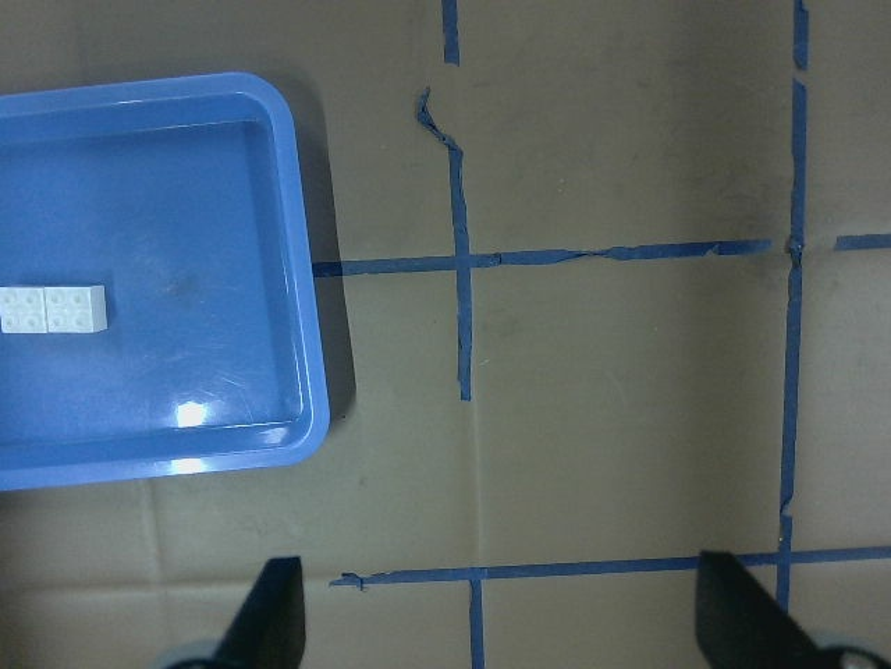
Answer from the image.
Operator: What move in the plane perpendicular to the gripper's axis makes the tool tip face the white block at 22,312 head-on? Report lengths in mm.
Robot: To face the white block at 22,312 head-on, the hand should translate 310 mm left and 46 mm up.
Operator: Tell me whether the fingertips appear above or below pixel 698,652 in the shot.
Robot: The fingertips appear above pixel 698,652 in the shot.
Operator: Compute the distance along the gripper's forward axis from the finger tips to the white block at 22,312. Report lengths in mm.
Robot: Along where the gripper points, the separation between its tips and the white block at 22,312 is 293 mm.
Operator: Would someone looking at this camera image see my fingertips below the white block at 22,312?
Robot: Yes.
